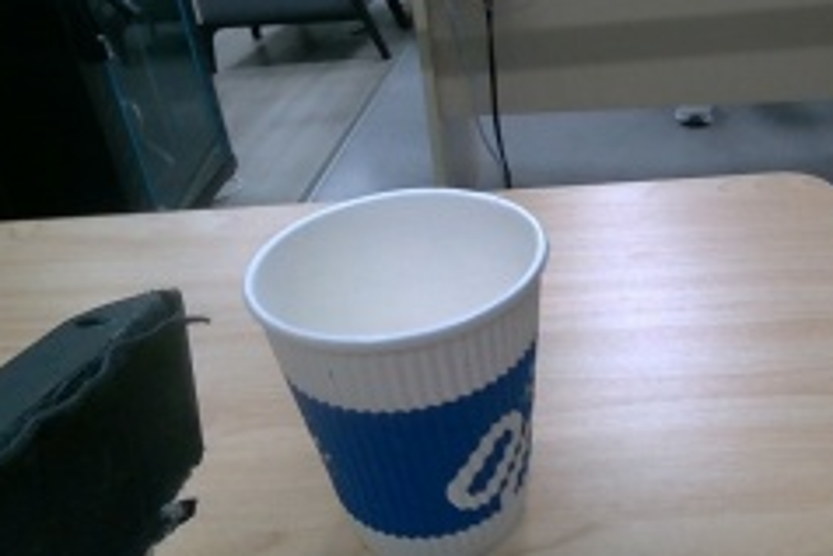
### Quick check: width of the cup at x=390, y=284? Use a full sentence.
Side to side, the width of the cup at x=390, y=284 is about 6.5 centimetres.

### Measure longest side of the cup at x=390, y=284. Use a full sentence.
The overall length of the cup at x=390, y=284 works out to 10.7 centimetres.

